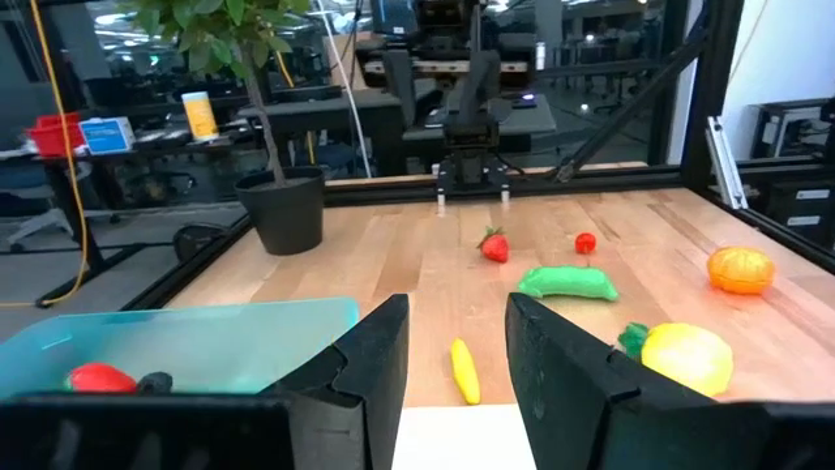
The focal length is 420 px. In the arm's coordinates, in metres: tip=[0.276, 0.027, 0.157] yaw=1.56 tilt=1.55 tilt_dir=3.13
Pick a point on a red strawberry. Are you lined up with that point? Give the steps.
Red strawberry: at (493, 246)
Going straight down, the gripper lands: below the image
Offset right in the image ≈ 0.064 m
Offset up in the image ≈ 0.377 m
Image right, in the arm's axes = (cos(yaw), sin(yaw)) = (cos(1.56), sin(1.56)) = (0.011, 1.000)
Image up, in the arm's axes = (-sin(yaw), cos(yaw)) = (-1.000, 0.011)
Move = offset right × image right + offset up × image up = 0.064 × (0.011, 1.000) + 0.377 × (-1.000, 0.011) = (-0.376, 0.068) m
Target = tip + move = (0.276, 0.027) + (-0.376, 0.068) = (-0.100, 0.095) m
Length of the move = √((-0.376)² + 0.068²) = 0.382 m
Lined up (within 0.02 m)? 0.382 ≥ 0.02, so no
